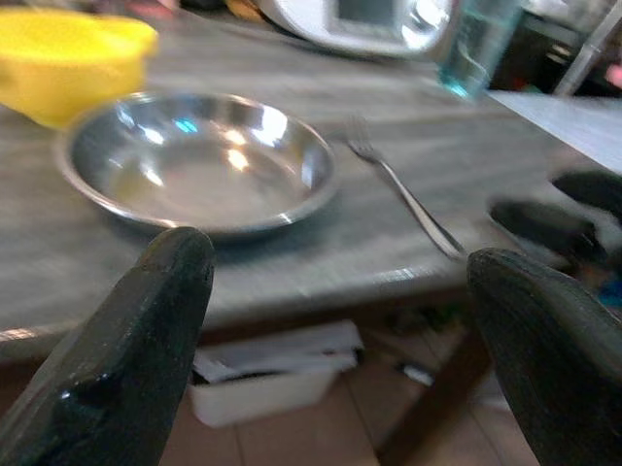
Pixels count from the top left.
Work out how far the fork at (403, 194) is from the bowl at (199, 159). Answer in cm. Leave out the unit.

15.0

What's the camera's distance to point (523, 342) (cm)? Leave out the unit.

7.5

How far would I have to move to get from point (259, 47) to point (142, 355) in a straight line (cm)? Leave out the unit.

52.7

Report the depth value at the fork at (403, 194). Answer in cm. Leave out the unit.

29.6

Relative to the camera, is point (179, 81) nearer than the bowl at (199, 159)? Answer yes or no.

no

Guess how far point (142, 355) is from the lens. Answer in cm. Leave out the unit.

6.2

